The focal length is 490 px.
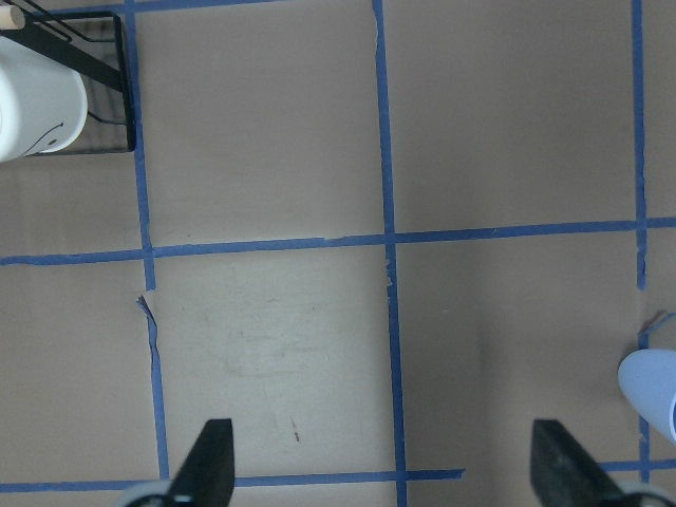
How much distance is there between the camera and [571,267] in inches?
18.46

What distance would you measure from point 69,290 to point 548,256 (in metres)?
0.471

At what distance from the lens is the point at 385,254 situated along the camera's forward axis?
0.474 meters

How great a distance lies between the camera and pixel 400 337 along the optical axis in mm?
479

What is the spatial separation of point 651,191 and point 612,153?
2.04 inches

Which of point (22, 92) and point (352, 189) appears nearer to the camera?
point (22, 92)

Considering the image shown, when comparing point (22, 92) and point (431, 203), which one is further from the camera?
point (431, 203)

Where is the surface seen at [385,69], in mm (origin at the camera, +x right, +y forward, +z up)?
(42, 464, 176)

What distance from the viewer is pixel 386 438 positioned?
485 millimetres

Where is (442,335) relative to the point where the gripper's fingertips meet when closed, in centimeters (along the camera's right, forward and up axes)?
(8.6, 31.7, -2.0)

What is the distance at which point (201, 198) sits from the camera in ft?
1.565

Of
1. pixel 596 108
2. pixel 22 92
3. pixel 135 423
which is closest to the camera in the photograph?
pixel 22 92

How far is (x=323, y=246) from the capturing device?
18.73 inches

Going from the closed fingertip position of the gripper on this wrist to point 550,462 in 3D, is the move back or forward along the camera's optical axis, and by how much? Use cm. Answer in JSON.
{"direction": "back", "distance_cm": 2.8}

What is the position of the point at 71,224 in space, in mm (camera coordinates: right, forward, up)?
(-266, 483, 31)

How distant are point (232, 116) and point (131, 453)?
1.154ft

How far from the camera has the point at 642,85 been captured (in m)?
0.456

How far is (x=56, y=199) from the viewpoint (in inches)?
18.97

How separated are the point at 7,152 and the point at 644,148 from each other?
20.92 inches

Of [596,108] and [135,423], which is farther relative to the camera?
[135,423]

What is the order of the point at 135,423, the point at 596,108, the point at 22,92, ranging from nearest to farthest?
the point at 22,92 < the point at 596,108 < the point at 135,423

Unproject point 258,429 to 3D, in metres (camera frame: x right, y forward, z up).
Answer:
(-0.082, 0.489, -0.173)

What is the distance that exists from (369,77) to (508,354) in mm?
298

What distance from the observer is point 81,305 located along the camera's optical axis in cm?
48.7

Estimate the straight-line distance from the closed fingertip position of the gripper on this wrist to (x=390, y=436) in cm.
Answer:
34.8

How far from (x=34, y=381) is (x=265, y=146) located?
0.333 metres

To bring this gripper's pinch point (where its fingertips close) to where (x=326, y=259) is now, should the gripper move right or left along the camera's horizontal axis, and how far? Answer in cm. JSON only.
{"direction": "left", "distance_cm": 2.6}
